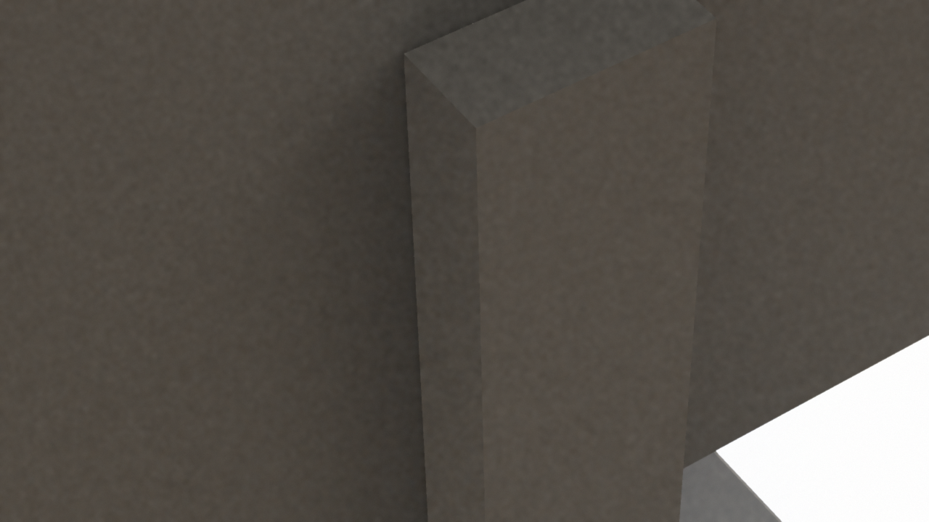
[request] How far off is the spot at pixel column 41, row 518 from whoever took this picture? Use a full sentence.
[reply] The camera's distance to the spot at pixel column 41, row 518 comes out to 471 millimetres.
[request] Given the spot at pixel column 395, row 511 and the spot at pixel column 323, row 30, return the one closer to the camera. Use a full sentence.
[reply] Out of the spot at pixel column 395, row 511 and the spot at pixel column 323, row 30, closest to the camera is the spot at pixel column 323, row 30.
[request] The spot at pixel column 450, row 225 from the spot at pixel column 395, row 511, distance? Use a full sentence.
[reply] Measured point to point, the spot at pixel column 450, row 225 and the spot at pixel column 395, row 511 are 105 millimetres apart.
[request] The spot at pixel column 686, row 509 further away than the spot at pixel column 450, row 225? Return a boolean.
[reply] True
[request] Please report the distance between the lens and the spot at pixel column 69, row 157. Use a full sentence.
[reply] The image puts the spot at pixel column 69, row 157 at a depth of 414 millimetres.
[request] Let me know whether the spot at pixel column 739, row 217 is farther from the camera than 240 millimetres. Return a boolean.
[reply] True
